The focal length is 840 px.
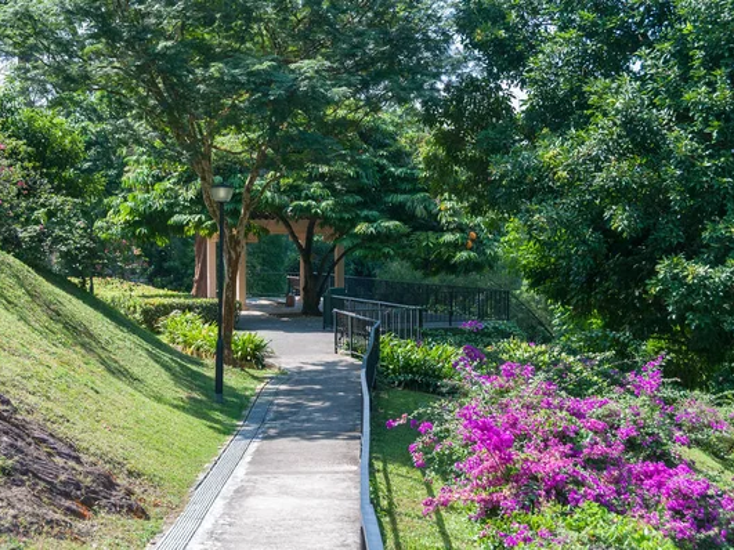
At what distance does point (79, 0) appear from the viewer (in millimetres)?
14227

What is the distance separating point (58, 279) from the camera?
1668 cm

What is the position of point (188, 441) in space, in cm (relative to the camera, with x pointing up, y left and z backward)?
(-208, 223, -1053)

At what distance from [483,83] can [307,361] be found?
289 inches

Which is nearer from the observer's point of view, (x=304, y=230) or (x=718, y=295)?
(x=718, y=295)

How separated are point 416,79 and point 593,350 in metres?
6.21

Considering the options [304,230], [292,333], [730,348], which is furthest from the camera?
[304,230]

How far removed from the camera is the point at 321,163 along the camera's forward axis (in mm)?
16817

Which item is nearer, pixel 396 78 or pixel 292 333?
pixel 396 78

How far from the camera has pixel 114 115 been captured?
1762 centimetres

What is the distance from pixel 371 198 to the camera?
94.0 ft

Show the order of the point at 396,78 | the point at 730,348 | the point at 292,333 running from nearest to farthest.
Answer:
the point at 730,348 < the point at 396,78 < the point at 292,333

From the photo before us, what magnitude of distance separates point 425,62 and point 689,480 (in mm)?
10640

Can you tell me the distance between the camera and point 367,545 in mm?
4317

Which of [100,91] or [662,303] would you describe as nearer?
[662,303]

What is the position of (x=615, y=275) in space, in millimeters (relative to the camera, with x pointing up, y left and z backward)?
(-12, -4191, -14048)

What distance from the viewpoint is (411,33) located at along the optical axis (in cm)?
1641

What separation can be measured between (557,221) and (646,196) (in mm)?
1380

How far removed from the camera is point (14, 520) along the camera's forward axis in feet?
19.7

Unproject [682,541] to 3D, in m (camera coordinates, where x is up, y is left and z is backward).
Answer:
(-2.53, -2.99, -7.91)

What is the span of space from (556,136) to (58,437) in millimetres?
9757

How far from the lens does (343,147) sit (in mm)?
18138

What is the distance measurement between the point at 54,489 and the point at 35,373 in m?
2.76
